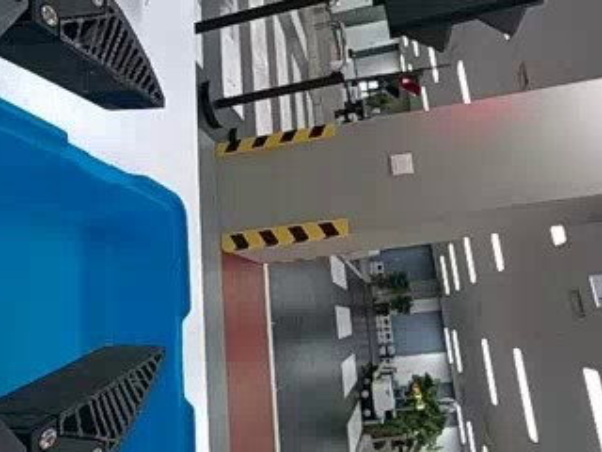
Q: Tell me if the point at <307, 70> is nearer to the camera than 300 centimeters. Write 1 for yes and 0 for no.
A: 0
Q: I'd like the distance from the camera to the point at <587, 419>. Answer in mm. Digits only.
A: 3479
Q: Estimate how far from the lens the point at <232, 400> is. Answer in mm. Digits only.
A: 2392
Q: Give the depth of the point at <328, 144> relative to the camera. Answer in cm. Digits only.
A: 251.8
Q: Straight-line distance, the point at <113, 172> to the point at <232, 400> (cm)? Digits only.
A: 232.6
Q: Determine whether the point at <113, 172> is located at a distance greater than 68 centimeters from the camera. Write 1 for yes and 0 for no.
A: 0
